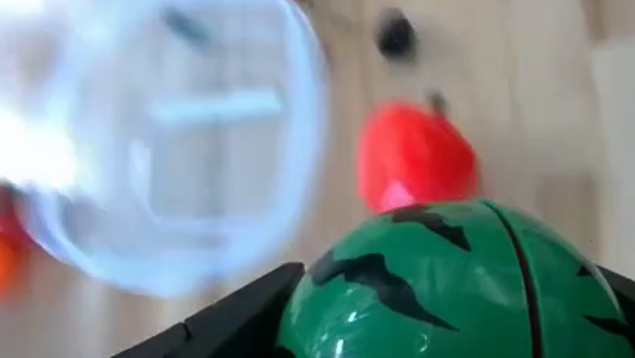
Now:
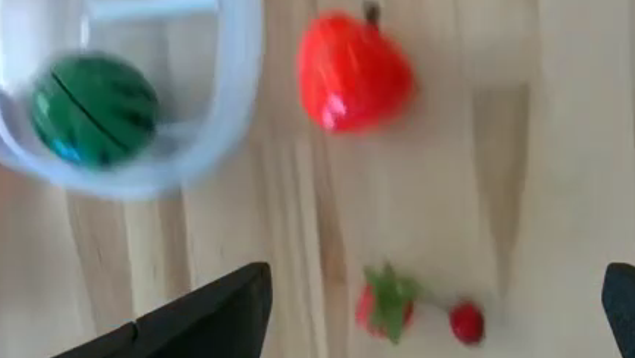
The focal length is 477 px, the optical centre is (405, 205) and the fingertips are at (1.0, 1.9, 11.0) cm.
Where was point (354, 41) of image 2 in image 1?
[420, 129]
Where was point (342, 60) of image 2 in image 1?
[407, 147]
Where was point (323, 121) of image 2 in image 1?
[382, 206]
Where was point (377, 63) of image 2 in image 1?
[443, 149]
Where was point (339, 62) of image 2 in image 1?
[404, 148]
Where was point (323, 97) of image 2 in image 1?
[384, 183]
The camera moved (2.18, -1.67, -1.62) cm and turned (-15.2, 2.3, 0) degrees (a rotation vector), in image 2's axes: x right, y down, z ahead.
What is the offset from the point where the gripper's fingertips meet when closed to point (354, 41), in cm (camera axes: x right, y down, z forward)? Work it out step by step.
Same point in image 1: (420, 129)
Lens distortion: small
Corrected for the turn = (420, 129) rotated by (15.2, -2.3, 0) degrees = (401, -10)
Disparity in y = -10 − 41 = -51 px
Pixels from centre = -10 − 205 = -215 px
Depth = (focal length × move down − pixels from centre × move ahead) / disparity = (477 × (-1.67) − (-215) × (-1.62)) / (-51) = (-796.59 − 348.3) / (-51) = -1144.89 / (-51) = 22.4 cm
Right of the camera = (x − centre x) × depth / focal length = (354 − 405) × 22.4 / 477 = -2.4 cm
Down from the camera = (y − centre y) × depth / focal length = (41 − 205) × 22.4 / 477 = -7.7 cm
From the fingertips = (right, down, depth) − fingertips = (-2.4, -7.7, 22.4) − (1.0, 1.9, 11.0) = (-3.4, -9.6, 11.4) cm
Would closing now pinch that exact spot? no
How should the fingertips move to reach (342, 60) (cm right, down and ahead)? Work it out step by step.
Same point in image 1: (407, 147)
Lens distortion: small
Corrected for the turn = (407, 147) rotated by (15.2, -2.3, 0) degrees = (387, 11)
Disparity in y = 11 − 60 = -49 px
Pixels from centre = 11 − 205 = -194 px
Depth = (focal length × move down − pixels from centre × move ahead) / disparity = (477 × (-1.67) − (-194) × (-1.62)) / (-49) = (-796.59 − 314.28) / (-49) = -1110.87 / (-49) = 22.7 cm
Right of the camera = (x − centre x) × depth / focal length = (342 − 405) × 22.7 / 477 = -3.0 cm
Down from the camera = (y − centre y) × depth / focal length = (60 − 205) × 22.7 / 477 = -6.9 cm
From the fingertips = (right, down, depth) − fingertips = (-3.0, -6.9, 22.7) − (1.0, 1.9, 11.0) = (-4.0, -8.8, 11.7) cm
Would closing now pinch that exact spot? no
